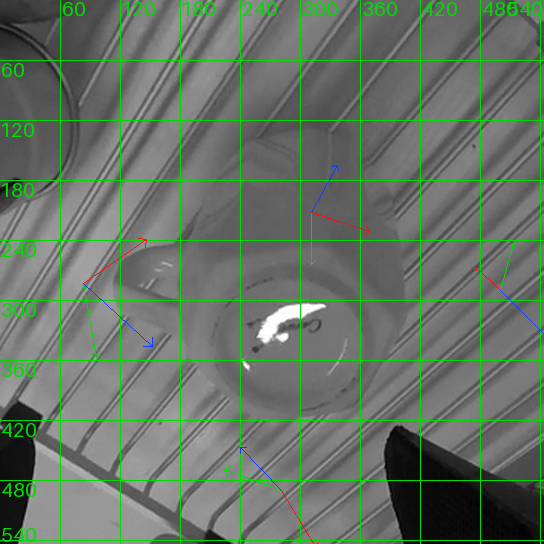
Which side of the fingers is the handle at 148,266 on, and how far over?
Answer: Left: 26 mm
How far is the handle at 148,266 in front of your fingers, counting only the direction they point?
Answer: Approx. 118 mm
